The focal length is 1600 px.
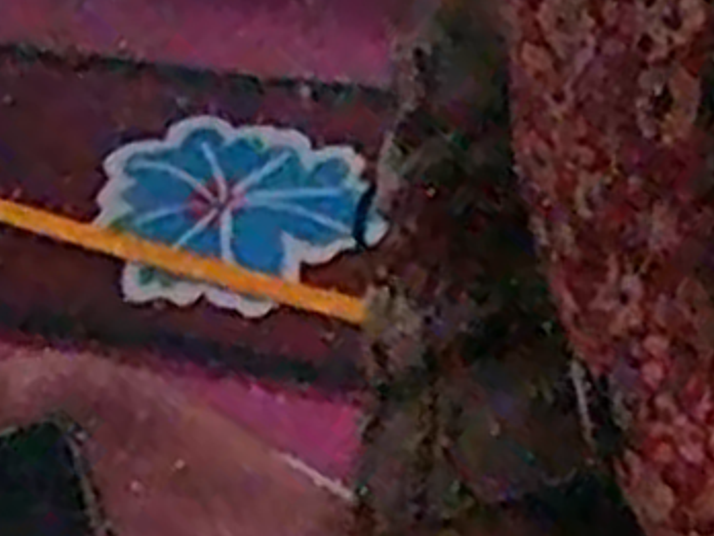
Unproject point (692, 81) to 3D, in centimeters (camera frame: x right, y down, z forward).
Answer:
(5.5, -3.1, 26.1)

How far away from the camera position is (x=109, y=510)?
634 millimetres

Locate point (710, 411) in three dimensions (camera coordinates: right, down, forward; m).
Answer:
(0.068, 0.027, 0.303)

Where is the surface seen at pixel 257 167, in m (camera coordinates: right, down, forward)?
(-0.049, -0.050, 0.806)

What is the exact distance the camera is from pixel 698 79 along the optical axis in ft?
0.853

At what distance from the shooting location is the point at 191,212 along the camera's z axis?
0.807 meters

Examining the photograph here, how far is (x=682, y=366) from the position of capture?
0.298m

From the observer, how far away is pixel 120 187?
797mm

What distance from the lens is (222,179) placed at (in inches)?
32.18

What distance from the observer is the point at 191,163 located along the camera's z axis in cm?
80.4

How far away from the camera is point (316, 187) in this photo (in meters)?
0.810

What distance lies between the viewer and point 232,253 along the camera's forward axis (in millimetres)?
817
